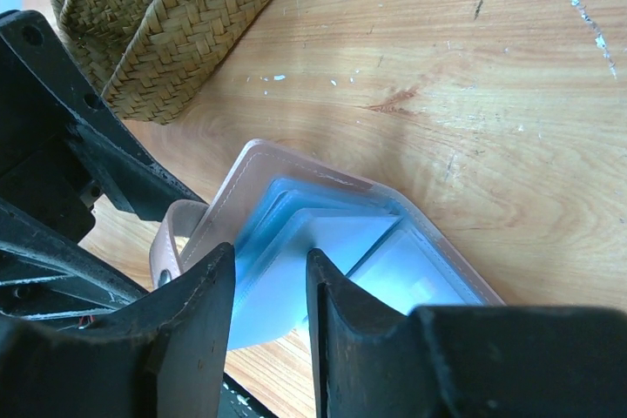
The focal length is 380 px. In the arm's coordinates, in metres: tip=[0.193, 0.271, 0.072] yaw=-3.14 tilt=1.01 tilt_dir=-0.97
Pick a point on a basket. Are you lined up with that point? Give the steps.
Basket: at (148, 47)
Spot straight below the gripper: (269, 252)
Gap right in the picture ~ -0.094 m
Gap up in the picture ~ 0.100 m
Picture right, in the arm's axes = (cos(yaw), sin(yaw)) = (cos(-3.14), sin(-3.14)) = (-1.000, -0.002)
Picture up, in the arm's axes = (-sin(yaw), cos(yaw)) = (0.002, -1.000)
Move = gap right * picture right + gap up * picture up = -0.094 * (-1.000, -0.002) + 0.100 * (0.002, -1.000) = (0.094, -0.100) m
Target = tip + move = (0.193, 0.271) + (0.094, -0.100) = (0.287, 0.171) m
Length of the move = sqrt(0.094**2 + (-0.100)**2) = 0.137 m
Lined up (within 0.02 m)? 0.137 >= 0.02, so no
